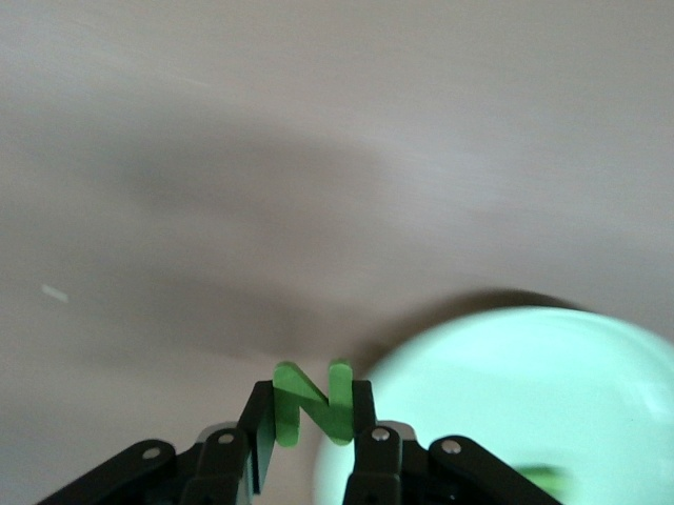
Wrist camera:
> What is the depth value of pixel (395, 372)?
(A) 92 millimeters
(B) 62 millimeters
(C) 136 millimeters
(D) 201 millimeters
(D) 201 millimeters
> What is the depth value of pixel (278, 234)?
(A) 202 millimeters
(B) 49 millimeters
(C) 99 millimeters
(A) 202 millimeters
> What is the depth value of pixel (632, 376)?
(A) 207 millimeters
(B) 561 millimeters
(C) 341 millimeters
(A) 207 millimeters
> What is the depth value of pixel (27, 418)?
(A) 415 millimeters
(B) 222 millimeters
(B) 222 millimeters
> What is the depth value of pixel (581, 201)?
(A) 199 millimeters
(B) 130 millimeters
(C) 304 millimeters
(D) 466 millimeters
(A) 199 millimeters
